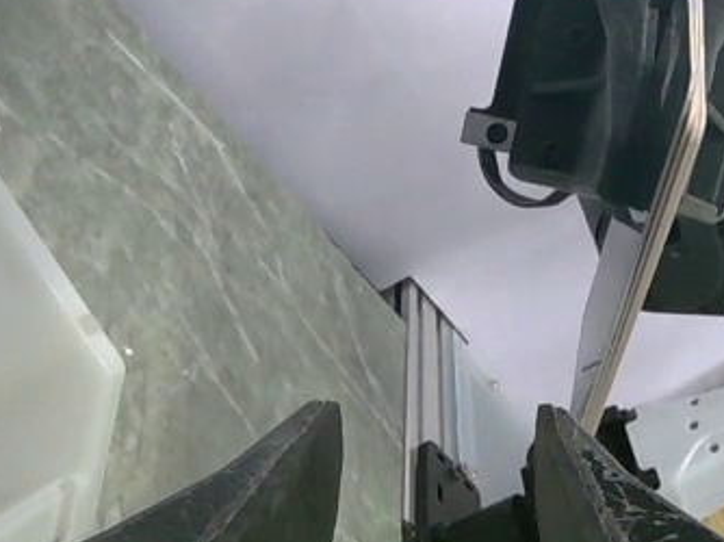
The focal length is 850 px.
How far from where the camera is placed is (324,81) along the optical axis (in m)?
0.669

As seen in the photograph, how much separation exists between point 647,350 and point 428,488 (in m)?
0.342

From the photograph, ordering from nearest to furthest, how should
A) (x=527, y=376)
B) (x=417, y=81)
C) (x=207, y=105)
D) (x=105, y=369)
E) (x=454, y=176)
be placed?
(x=105, y=369) < (x=207, y=105) < (x=417, y=81) < (x=454, y=176) < (x=527, y=376)

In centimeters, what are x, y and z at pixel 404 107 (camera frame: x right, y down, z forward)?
(3.5, -12.8, 67.6)

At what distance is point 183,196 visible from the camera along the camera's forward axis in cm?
52.4

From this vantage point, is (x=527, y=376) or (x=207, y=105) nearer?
(x=207, y=105)

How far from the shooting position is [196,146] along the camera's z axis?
0.570 metres

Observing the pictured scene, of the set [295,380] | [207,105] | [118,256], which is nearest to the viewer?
[118,256]

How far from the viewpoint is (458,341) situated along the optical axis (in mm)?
786

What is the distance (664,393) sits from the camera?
0.827 meters

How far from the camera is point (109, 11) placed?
0.570m

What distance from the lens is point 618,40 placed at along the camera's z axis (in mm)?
170

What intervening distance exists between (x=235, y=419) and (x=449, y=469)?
0.695 ft

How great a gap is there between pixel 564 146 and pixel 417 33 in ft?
1.497

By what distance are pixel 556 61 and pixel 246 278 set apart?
341 mm

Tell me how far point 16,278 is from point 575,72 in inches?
6.92

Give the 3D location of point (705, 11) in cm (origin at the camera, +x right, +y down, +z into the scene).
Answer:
(7.3, -5.5, 17.6)

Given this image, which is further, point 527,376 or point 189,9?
point 527,376

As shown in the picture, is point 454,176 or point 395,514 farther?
point 454,176

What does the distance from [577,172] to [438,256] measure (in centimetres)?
55.6

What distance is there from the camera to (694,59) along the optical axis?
16.0 centimetres

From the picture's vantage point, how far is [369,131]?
0.690 m

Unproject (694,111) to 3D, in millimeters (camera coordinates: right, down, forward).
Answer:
(60, -29, 149)
